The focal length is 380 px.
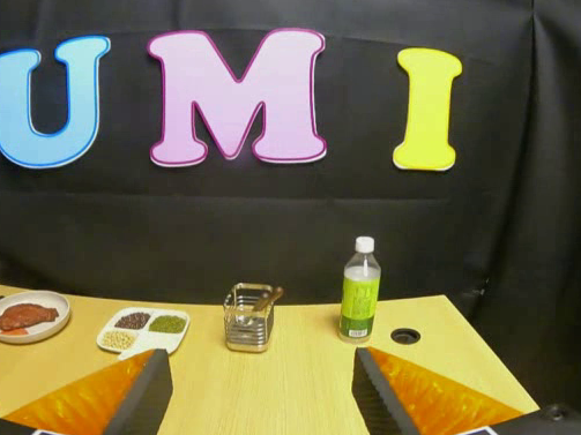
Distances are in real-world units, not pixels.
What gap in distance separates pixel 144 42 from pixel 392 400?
819 millimetres

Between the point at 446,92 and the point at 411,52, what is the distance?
136mm

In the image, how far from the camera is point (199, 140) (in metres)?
0.747

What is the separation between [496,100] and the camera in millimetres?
815

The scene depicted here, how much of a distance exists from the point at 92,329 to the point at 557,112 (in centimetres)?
123.2

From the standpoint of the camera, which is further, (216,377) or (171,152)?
(171,152)

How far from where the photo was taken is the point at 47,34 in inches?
24.74

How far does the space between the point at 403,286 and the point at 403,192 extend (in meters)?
0.281

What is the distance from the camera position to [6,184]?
0.721 m

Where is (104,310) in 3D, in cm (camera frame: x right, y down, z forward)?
(-40.3, 24.0, 73.7)

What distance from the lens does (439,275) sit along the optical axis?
3.065 feet

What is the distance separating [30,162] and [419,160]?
0.901 metres

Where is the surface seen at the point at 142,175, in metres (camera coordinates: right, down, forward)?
(-0.313, -0.100, 0.756)

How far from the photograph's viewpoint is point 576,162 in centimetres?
73.4

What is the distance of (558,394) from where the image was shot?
28.11 inches

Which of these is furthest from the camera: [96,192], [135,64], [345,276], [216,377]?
[96,192]

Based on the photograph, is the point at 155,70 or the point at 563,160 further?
the point at 563,160

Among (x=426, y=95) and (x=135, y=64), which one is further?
(x=426, y=95)

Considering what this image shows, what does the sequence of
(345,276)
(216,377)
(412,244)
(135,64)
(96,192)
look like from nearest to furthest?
(216,377)
(345,276)
(135,64)
(96,192)
(412,244)

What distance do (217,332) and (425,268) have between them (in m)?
0.545

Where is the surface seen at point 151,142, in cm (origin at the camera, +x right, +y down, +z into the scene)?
(-28.8, -17.8, 73.8)

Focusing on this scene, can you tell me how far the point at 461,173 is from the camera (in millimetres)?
858

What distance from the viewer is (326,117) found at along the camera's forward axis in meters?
0.770
